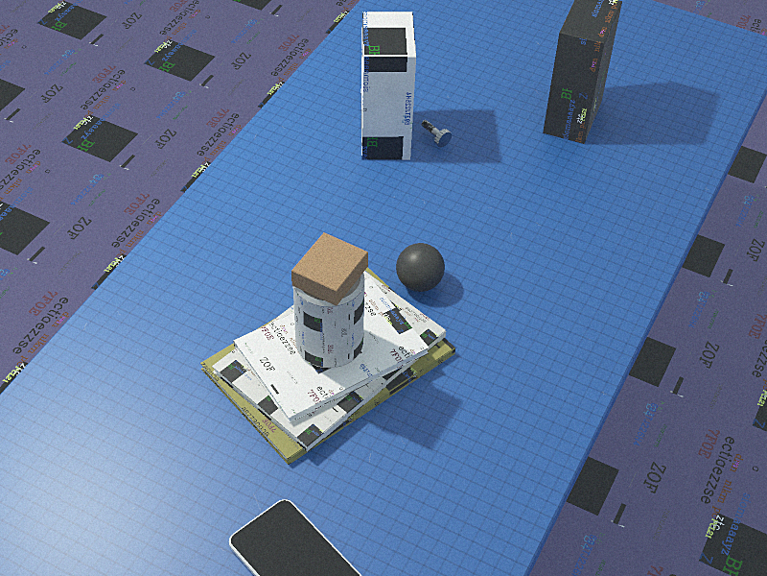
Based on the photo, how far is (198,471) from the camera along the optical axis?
1.265 meters

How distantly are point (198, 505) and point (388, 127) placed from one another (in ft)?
1.812

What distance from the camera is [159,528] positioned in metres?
1.220

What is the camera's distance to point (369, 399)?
1.315 metres

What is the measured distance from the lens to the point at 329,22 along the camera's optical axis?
3.078m

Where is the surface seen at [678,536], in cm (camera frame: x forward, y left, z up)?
(214.1, -51.6, -43.4)

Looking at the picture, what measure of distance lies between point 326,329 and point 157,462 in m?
0.224

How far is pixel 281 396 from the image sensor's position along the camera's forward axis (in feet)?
4.231

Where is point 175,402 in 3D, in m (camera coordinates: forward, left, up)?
(1.321, 0.224, -0.124)

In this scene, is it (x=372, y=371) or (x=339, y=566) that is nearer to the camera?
(x=339, y=566)

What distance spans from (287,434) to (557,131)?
1.928 ft

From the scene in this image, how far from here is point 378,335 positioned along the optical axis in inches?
53.05

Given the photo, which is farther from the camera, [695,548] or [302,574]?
[695,548]

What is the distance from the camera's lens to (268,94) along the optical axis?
289.0 cm

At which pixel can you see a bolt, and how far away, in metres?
(439,134), 1.583 metres

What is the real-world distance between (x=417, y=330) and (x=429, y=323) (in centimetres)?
1.7

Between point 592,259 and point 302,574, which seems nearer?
point 302,574

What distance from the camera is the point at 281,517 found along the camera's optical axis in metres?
1.222
